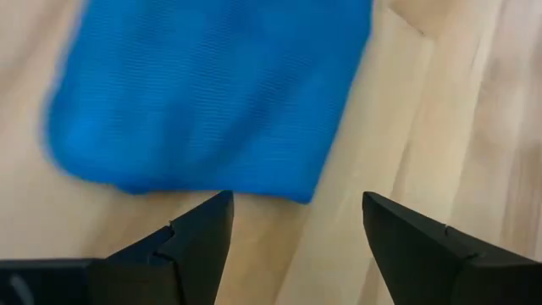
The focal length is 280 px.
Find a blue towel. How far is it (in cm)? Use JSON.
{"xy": [196, 106], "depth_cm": 12.5}
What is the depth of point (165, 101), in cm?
12.1
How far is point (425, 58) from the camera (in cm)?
18.2
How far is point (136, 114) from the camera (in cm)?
11.8
